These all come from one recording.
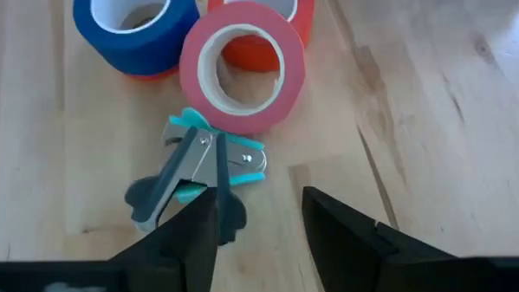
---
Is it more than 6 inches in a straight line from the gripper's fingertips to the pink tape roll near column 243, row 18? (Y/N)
N
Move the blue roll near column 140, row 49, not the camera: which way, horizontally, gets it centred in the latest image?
right
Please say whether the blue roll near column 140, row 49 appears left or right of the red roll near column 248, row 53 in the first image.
left
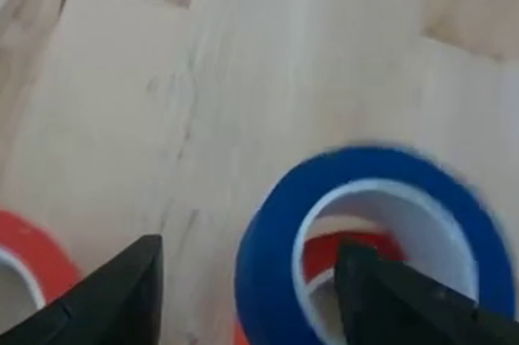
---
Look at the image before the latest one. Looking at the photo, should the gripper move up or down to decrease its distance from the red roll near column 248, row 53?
up
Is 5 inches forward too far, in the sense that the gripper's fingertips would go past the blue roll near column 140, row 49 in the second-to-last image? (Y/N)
Y
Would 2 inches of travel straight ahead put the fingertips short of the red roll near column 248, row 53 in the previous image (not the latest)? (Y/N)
Y
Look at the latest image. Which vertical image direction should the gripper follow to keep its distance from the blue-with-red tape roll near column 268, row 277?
up
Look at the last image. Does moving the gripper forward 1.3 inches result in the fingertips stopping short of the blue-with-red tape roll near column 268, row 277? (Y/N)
N
